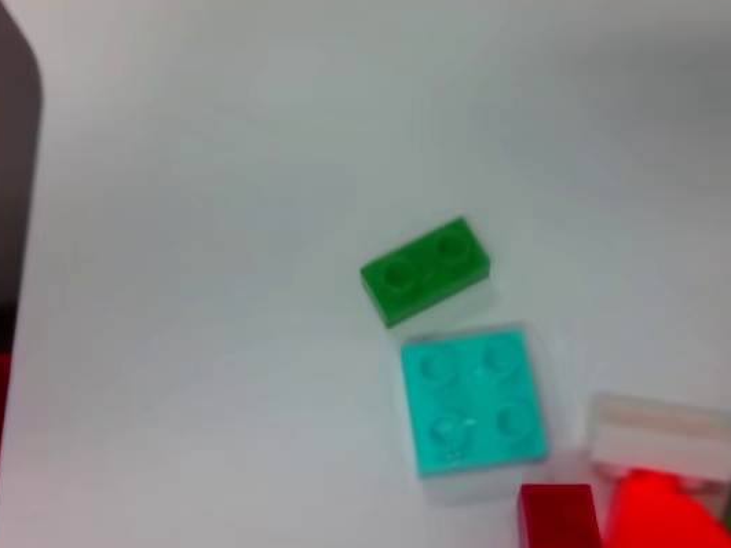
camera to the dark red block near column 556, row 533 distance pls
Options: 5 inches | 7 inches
7 inches
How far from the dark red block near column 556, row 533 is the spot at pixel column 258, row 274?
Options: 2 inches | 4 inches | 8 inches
4 inches
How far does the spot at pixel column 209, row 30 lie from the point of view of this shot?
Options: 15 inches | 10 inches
10 inches
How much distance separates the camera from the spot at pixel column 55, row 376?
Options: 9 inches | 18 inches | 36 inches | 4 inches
9 inches
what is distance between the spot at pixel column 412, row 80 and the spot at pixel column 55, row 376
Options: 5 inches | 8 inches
5 inches
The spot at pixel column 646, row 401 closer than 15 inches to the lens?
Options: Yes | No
Yes
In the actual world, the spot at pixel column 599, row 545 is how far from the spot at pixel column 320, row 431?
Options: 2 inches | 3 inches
3 inches
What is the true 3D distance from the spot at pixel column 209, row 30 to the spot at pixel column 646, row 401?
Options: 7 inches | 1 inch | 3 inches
7 inches
